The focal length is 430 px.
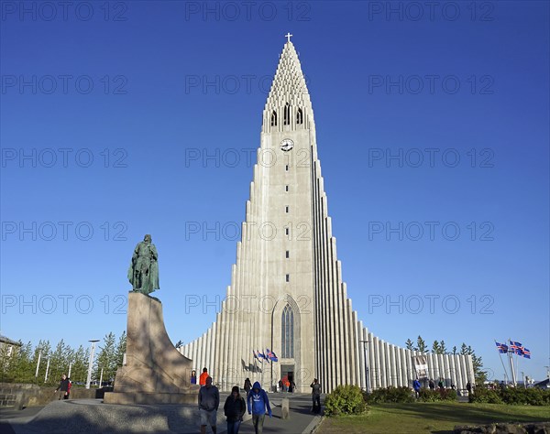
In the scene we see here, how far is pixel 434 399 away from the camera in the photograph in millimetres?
24938

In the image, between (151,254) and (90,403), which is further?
(151,254)

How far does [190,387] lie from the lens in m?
17.7

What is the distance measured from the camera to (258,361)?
44.5 m

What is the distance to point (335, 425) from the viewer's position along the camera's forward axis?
15594 mm

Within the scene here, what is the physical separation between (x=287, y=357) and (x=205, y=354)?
27.8 feet

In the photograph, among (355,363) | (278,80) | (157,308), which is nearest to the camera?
(157,308)

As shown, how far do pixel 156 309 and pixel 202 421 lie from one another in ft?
24.9

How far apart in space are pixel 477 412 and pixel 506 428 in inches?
322

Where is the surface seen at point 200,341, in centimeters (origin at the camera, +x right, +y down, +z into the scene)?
(-788, 1320, 4584)

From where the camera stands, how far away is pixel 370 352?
44.1 m

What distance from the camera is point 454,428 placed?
1321 centimetres

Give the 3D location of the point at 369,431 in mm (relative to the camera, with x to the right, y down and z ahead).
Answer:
(3024, 6852, 13852)

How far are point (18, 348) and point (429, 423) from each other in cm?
8425

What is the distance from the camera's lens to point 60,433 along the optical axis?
13102mm

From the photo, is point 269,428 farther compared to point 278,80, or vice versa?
point 278,80

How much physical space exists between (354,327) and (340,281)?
15.3ft

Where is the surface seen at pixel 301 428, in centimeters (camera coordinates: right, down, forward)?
(91, 736, 1507)

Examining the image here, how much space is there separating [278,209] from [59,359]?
49325 millimetres

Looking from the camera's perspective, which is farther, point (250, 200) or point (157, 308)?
point (250, 200)

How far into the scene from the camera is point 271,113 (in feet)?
186

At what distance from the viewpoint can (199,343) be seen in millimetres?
45812

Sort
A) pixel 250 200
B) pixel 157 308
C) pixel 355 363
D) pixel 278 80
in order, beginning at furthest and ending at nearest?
pixel 278 80, pixel 250 200, pixel 355 363, pixel 157 308
